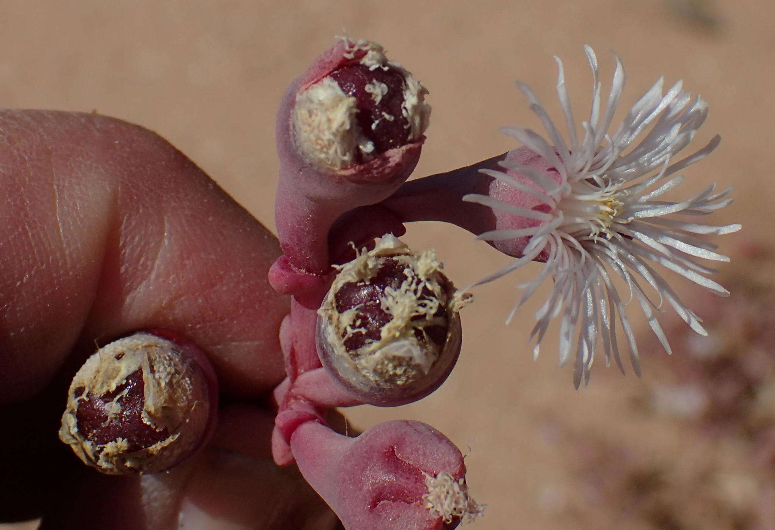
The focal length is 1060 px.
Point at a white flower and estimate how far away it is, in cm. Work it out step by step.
Pixel: (610, 216)
Opposite edges: (585, 381), (618, 58)
Span in the image = sqrt((618 - 585)**2 + (381 - 58)**2) = 325 px
Actual span ~ 2.4 cm
Distance = focal length * actual span / span in the image = 1060 * 2.4 / 325 = 7.8 cm
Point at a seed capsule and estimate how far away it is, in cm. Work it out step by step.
Pixel: (390, 324)
Opposite edges: (379, 404), (400, 242)
Span in the image = sqrt((400 - 379)**2 + (404 - 242)**2) = 163 px
Actual span ~ 1.1 cm
Distance = focal length * actual span / span in the image = 1060 * 1.1 / 163 = 7.2 cm
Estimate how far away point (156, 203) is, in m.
0.099
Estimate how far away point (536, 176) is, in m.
0.072
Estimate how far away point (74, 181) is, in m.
0.095
